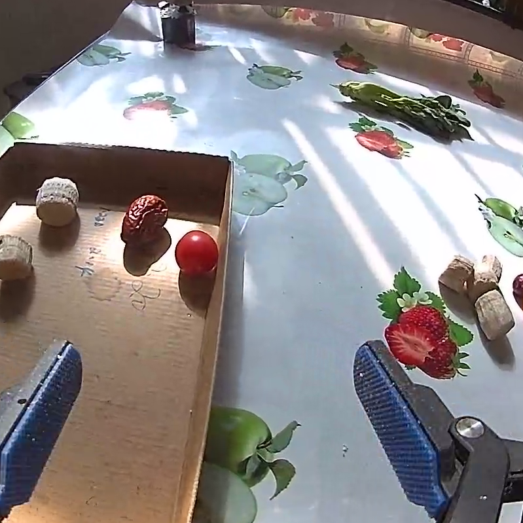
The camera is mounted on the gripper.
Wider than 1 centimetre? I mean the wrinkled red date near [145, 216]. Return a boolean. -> True
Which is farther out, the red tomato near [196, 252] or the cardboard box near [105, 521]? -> The red tomato
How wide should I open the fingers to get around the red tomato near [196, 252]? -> Around 2.9 centimetres
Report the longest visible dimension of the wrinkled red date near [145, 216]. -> Around 4.0 centimetres
